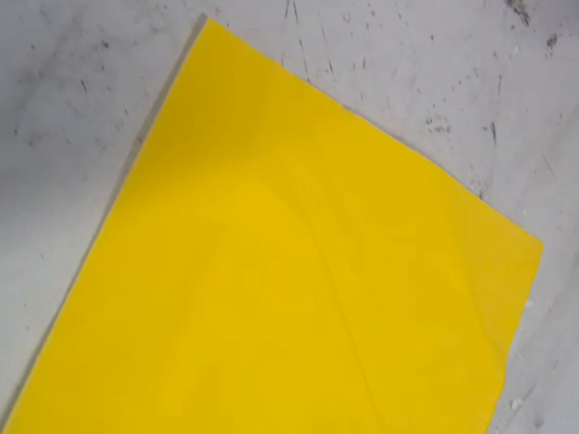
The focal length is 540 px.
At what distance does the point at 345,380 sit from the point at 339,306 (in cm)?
3.0

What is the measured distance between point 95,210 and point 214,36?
81 millimetres

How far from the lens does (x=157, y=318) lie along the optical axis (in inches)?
8.37

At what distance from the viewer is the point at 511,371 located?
282mm

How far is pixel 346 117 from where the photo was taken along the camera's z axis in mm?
246

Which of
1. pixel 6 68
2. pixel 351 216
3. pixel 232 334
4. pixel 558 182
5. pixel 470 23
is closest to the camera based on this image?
pixel 6 68

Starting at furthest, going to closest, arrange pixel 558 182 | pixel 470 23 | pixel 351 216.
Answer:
pixel 558 182
pixel 470 23
pixel 351 216

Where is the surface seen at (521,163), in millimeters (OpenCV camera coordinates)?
(119, -26, 286)

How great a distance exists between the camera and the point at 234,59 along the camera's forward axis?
0.23 meters

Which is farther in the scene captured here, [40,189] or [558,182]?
[558,182]

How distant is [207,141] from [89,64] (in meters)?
0.05

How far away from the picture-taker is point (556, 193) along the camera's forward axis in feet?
0.97

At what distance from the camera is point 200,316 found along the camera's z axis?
0.22m

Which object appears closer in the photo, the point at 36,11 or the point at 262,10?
the point at 36,11

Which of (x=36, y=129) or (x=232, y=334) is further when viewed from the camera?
(x=232, y=334)

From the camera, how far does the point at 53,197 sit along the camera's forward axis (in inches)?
7.86

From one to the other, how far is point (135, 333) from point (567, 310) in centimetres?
22.4

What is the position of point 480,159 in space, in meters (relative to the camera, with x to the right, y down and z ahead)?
(0.095, -0.027, 0.276)

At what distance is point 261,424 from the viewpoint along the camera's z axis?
22.9cm

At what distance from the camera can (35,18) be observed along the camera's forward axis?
19.7 cm

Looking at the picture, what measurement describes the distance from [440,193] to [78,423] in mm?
181

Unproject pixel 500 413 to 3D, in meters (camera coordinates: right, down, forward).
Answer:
(0.104, 0.091, 0.279)

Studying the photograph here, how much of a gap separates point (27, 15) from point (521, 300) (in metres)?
0.26
